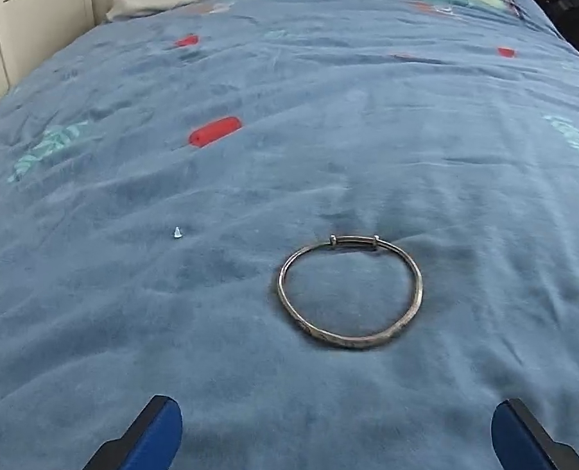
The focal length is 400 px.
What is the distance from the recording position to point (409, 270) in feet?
0.622

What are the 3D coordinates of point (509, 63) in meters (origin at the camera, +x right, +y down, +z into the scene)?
(0.321, -0.276, 0.497)

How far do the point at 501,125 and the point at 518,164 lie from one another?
0.072 meters

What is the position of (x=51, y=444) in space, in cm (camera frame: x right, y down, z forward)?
(-10.4, 8.2, 12.8)

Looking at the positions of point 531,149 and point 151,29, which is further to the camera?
point 151,29

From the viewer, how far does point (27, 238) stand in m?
0.227

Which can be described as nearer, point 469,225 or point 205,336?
point 205,336

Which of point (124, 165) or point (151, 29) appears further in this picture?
point (151, 29)

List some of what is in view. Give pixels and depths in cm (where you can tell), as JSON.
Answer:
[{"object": "silver bangle", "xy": [349, 297]}, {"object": "tiny stud", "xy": [178, 233], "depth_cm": 21.7}]

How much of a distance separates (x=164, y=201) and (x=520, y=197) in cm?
23.0

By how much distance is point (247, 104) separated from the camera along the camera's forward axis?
1.119 ft

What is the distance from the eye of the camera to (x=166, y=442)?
0.095m

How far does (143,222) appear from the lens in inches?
8.90

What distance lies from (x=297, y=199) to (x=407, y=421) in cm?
14.3

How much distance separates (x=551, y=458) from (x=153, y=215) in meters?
0.227

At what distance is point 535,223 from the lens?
211mm

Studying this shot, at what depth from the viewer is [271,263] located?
198 millimetres

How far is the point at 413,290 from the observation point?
0.591ft
